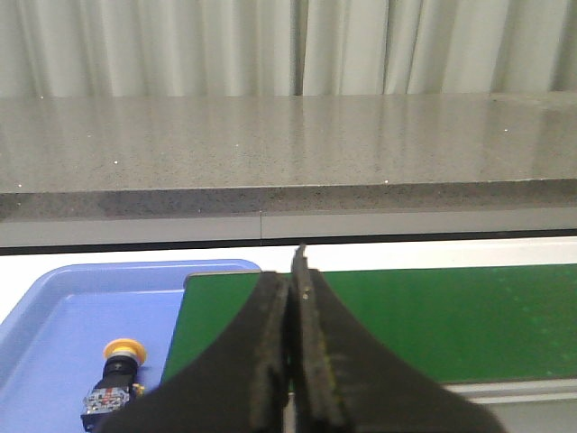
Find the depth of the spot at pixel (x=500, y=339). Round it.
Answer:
approximately 0.37 meters
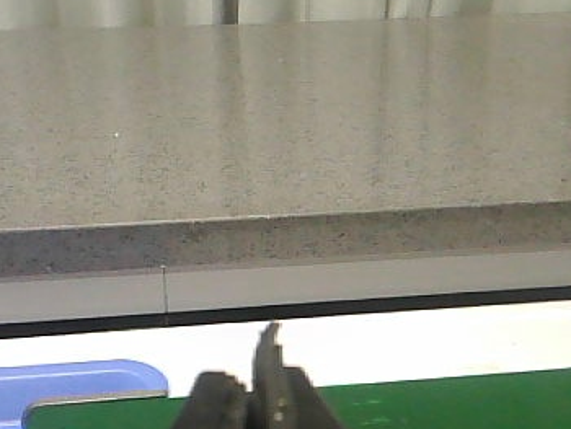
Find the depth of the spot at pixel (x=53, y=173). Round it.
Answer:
approximately 0.66 meters
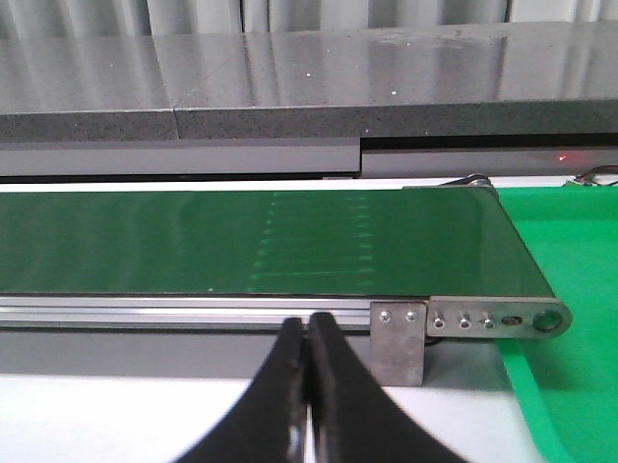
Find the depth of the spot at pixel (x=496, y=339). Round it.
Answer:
approximately 0.31 meters
